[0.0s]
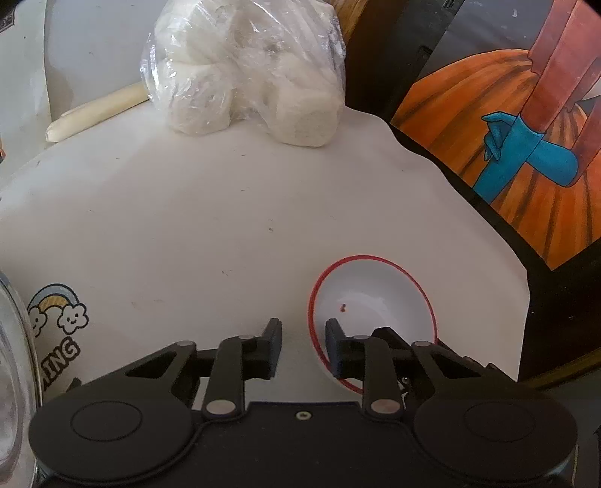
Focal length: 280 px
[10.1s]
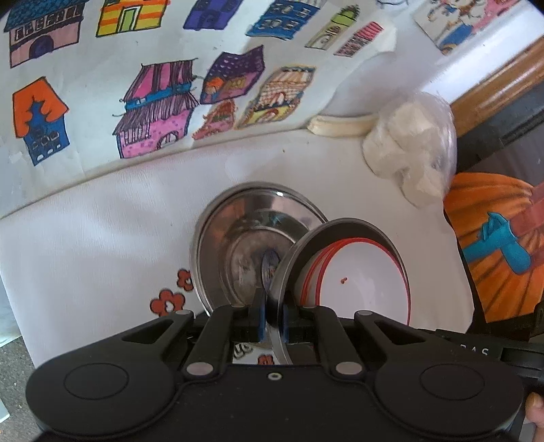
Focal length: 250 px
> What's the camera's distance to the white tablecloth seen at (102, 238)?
18.2 cm
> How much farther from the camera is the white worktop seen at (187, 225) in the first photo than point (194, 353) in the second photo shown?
11.9 cm
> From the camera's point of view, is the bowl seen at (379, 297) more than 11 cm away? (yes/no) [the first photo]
yes
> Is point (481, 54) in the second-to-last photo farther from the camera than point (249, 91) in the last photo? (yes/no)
yes
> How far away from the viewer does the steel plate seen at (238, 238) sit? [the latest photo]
23.6 cm
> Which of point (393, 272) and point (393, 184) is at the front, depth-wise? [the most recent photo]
point (393, 272)
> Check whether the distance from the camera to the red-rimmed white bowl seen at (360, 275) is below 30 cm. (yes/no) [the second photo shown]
yes
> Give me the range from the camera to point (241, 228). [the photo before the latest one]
19.8 cm
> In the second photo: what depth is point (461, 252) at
71.7 cm
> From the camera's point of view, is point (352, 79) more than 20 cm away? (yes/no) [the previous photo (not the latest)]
yes
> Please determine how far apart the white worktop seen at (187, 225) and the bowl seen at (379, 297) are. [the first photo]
13.9 cm
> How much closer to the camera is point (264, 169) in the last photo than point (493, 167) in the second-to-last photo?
19.9 cm
